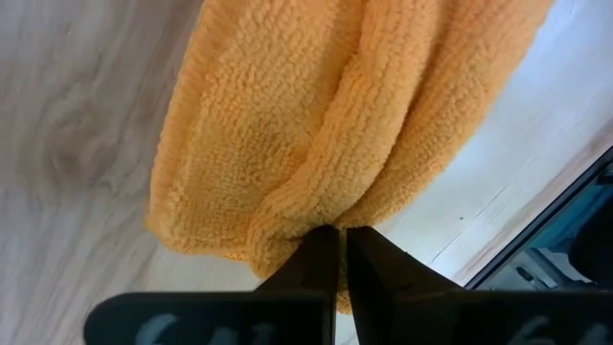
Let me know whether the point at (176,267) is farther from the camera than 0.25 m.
no
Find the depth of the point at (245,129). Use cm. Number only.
8.0
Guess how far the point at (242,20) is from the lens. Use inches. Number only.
2.6
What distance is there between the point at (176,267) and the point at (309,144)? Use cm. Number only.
6.4
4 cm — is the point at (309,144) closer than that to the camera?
no
